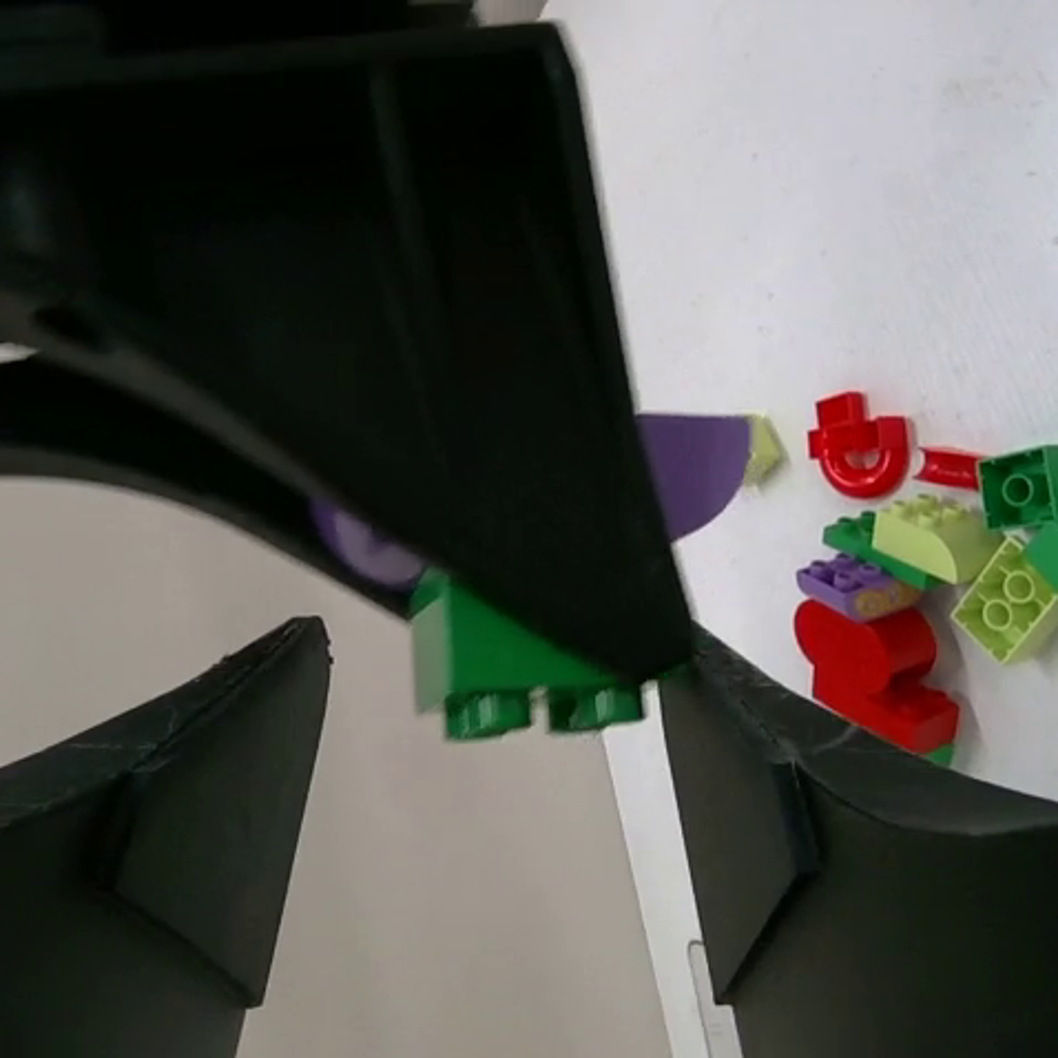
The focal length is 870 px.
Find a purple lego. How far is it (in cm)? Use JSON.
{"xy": [855, 587], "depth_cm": 39.6}
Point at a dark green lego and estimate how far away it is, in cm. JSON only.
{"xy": [1032, 488], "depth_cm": 34.9}
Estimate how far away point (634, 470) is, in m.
0.108
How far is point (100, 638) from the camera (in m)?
0.568
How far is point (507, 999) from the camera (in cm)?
60.7
